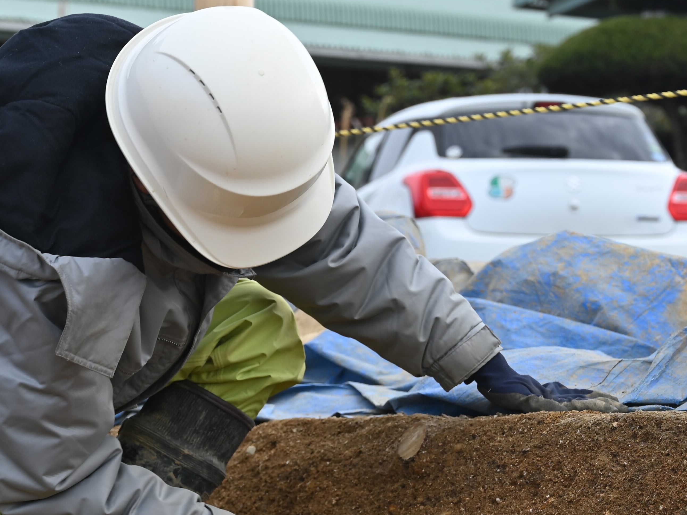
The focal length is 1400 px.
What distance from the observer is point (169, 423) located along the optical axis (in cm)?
255

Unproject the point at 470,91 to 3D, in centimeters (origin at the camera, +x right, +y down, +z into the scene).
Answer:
(123, -160, 1371)

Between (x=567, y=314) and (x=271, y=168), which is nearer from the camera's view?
(x=271, y=168)

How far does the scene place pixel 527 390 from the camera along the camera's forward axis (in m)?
2.61

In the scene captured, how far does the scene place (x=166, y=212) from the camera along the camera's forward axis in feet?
6.79

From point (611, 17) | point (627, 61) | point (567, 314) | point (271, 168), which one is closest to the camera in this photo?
point (271, 168)

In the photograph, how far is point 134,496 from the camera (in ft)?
7.10

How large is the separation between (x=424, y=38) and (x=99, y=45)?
14.6 metres

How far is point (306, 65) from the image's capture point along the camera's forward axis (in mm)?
2127

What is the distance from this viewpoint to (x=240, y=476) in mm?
2988

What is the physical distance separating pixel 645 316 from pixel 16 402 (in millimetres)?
1722

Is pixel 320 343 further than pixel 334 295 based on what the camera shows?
Yes

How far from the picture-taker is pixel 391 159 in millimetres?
6915

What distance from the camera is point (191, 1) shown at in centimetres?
1588

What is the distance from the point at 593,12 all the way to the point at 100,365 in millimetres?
14002

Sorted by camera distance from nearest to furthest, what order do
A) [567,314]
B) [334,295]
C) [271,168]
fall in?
[271,168]
[334,295]
[567,314]

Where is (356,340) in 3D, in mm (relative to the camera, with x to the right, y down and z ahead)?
(26, 159, 2685)

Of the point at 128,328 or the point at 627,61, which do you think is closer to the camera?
the point at 128,328

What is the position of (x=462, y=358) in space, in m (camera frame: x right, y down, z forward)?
(0.22, 0.18, 2.55)

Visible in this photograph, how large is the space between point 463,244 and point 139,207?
4326 millimetres

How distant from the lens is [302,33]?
15.1 m

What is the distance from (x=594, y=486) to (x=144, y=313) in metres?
0.82

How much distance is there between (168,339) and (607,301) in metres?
1.38
